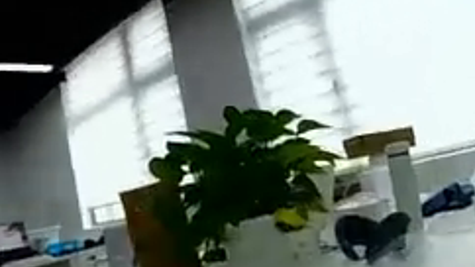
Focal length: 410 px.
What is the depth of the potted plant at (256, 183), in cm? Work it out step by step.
True size ~ 32.2 cm
Edge pixels: (185, 224), (320, 147)
Size in pixels = sqrt((320 - 185)**2 + (224 - 147)**2) = 155 px
Depth = focal length * true size / size in pixels = 410 * 32.2 / 155 = 85.2 cm
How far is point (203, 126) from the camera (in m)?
2.98
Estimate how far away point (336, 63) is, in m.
2.31
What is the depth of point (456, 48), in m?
1.84
